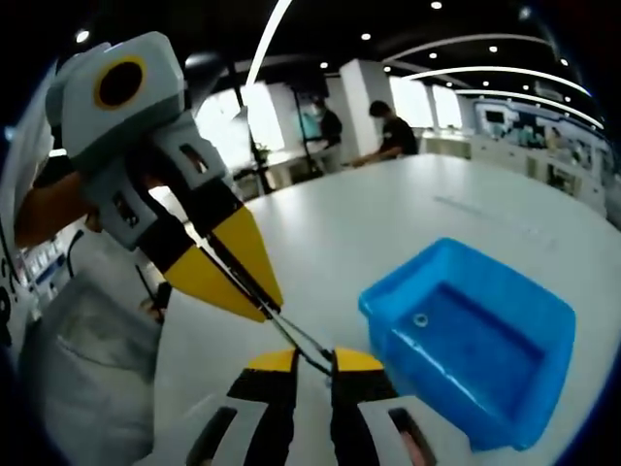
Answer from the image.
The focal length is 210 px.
Depth reading at the spot at pixel (275, 101)?
A. 288 cm
B. 1011 cm
C. 1892 cm
D. 540 cm
A
Depth reading at the spot at pixel (207, 141)?
A. 6 cm
B. 9 cm
C. 13 cm
D. 4 cm
B
Depth reading at the spot at pixel (410, 376)?
A. 6 cm
B. 11 cm
B
